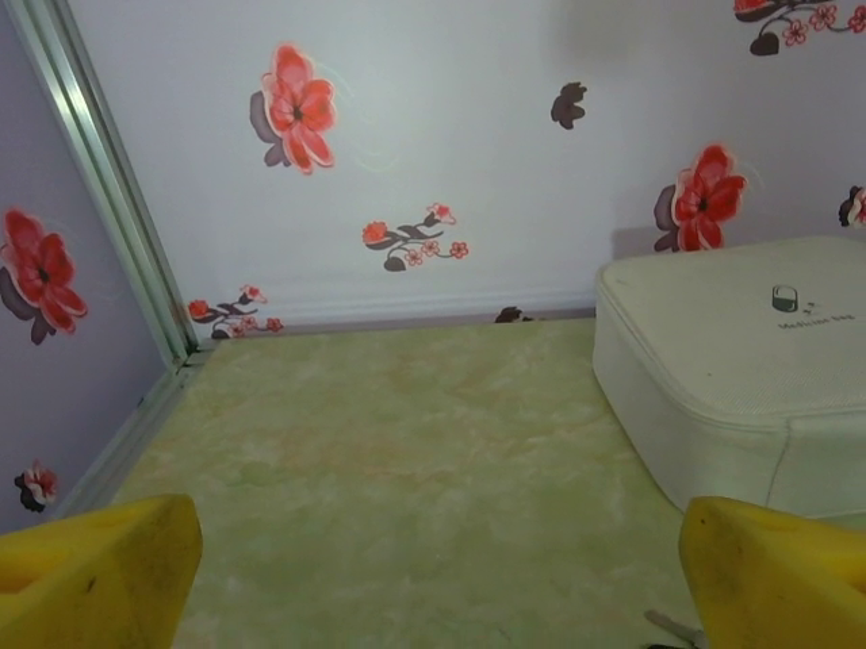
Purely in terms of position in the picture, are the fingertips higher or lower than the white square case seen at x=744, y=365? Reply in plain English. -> In the picture, the fingertips appear lower than the white square case seen at x=744, y=365.
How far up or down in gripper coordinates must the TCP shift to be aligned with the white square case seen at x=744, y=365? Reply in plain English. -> In gripper coordinates, the vertical correction needed to align with the white square case seen at x=744, y=365 is 12.1 centimetres down.
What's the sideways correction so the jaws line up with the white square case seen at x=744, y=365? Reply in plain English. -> Just about 19.9 centimetres to the right.
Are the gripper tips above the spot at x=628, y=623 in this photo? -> Yes.
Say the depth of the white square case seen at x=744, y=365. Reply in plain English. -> The camera is 34.7 centimetres from the white square case seen at x=744, y=365.
